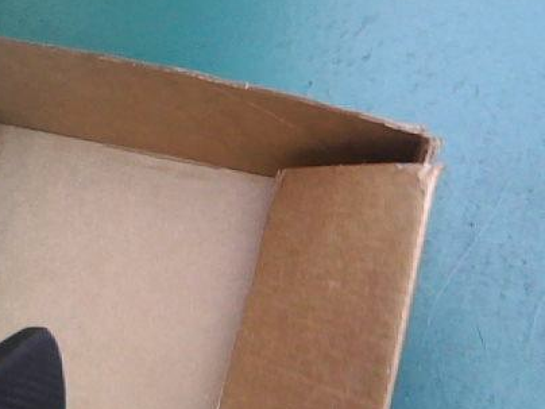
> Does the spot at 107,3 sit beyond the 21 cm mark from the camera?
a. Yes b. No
a
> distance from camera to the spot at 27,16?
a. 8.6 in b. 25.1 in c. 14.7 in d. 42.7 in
c
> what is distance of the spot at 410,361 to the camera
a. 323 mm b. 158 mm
a
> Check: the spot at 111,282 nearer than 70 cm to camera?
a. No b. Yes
b
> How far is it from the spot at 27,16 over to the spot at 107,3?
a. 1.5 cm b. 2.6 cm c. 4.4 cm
c
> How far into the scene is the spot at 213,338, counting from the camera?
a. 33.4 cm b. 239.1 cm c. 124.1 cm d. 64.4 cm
a
